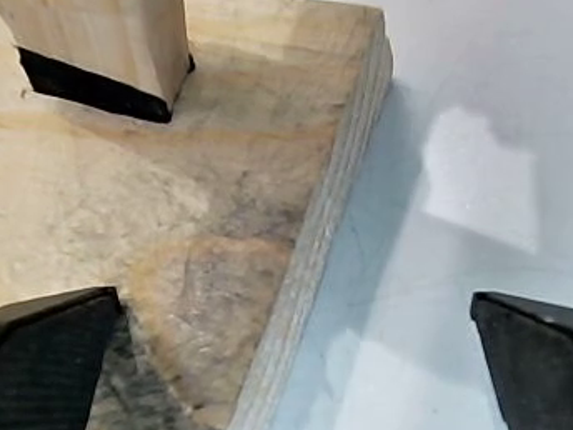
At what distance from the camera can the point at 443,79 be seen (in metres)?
0.136

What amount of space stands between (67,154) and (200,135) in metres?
0.031

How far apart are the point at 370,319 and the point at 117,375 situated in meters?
0.055

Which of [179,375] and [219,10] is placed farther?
[219,10]

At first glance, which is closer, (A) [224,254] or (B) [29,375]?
(B) [29,375]

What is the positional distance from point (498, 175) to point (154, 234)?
0.081 meters

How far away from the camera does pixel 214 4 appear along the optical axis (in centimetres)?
11.9

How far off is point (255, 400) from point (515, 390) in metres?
0.045

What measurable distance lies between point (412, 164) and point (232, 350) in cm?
6.7

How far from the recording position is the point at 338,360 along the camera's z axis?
10.9 cm

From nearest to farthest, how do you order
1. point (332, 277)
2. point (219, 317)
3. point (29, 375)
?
point (29, 375) → point (219, 317) → point (332, 277)

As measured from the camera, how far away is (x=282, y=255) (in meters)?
0.093

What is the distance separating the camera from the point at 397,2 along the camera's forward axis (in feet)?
0.493

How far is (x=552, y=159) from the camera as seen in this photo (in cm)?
12.1

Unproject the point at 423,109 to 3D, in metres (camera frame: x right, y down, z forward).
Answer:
(0.035, -0.027, 0.133)

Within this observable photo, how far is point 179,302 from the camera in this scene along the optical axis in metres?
0.094

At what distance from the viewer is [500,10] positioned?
14.2 cm

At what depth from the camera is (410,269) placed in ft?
0.379

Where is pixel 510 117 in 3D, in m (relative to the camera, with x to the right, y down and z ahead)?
(0.055, -0.024, 0.128)

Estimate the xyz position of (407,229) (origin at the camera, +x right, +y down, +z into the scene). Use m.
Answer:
(0.029, 0.004, 0.120)

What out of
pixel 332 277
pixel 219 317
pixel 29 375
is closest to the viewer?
pixel 29 375

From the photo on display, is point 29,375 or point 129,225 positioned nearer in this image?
point 29,375

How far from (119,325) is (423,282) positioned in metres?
0.066
